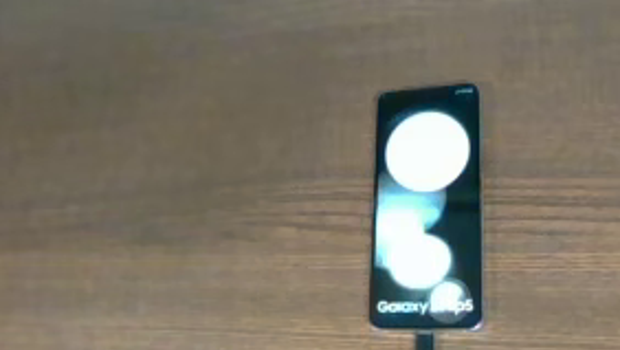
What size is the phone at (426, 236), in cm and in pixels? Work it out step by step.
Real span ≈ 16.5 cm
Edges: (426, 89), (426, 329)
Span in the image = 329 − 89 = 240 px
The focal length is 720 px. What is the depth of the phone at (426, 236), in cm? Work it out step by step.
Distance from the camera = focal length × real span / span in the image = 720 × 16.5 / 240 = 49.5 cm
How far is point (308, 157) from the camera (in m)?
0.512
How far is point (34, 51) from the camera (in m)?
0.638
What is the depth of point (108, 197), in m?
0.552
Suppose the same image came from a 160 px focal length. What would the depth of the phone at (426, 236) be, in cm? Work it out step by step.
Distance from the camera = focal length × real span / span in the image = 160 × 16.5 / 240 = 11.0 cm
